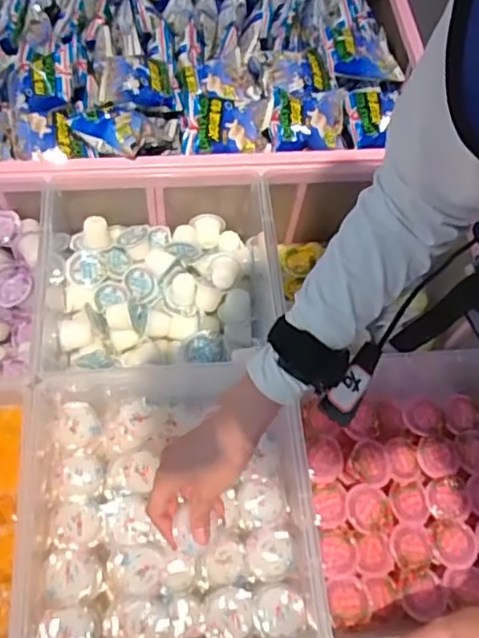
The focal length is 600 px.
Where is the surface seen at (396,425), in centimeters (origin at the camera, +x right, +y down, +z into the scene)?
(18.1, 12.1, 70.0)

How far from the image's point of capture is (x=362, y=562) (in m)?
0.620

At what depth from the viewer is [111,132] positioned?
2.319ft

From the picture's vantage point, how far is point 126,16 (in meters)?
0.907

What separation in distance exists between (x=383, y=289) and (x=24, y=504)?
0.400 meters

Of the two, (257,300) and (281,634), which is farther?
(257,300)

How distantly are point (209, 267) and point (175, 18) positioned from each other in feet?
1.423

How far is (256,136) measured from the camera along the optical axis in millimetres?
752

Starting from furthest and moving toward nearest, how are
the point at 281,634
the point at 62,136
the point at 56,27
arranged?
the point at 56,27, the point at 62,136, the point at 281,634

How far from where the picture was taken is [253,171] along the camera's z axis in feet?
2.360

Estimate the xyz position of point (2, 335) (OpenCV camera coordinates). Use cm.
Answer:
(-27.7, 1.7, 68.9)

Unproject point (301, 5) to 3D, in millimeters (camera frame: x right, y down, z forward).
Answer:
(99, -510, 950)

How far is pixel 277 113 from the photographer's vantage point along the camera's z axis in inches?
30.34

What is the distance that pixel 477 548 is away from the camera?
635 mm

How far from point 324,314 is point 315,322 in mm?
11

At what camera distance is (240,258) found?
770mm

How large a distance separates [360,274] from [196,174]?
13.07 inches

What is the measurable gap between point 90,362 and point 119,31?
0.544 meters

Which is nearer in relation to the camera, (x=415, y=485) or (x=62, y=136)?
(x=415, y=485)

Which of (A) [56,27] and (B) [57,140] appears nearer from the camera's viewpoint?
(B) [57,140]

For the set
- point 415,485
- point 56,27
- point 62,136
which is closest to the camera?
point 415,485

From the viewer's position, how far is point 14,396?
0.596m

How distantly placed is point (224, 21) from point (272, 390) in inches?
27.30
